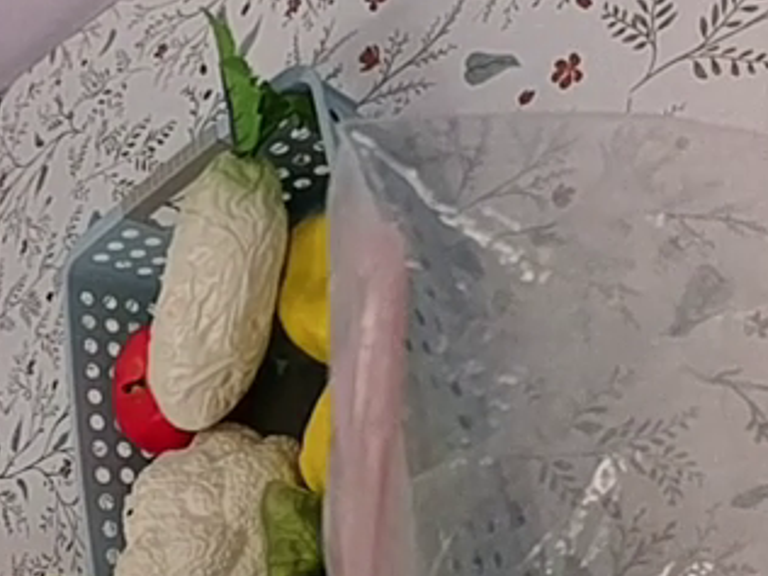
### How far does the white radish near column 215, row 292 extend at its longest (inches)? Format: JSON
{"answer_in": 5.0}

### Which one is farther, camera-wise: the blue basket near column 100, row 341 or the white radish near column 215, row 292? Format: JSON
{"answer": "blue basket"}

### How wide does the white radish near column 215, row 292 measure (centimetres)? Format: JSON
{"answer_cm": 5.0}

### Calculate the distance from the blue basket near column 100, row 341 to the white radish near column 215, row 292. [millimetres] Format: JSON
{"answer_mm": 147}

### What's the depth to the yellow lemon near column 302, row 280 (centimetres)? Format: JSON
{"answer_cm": 36.4}

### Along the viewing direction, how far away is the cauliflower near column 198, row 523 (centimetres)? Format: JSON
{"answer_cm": 33.7}

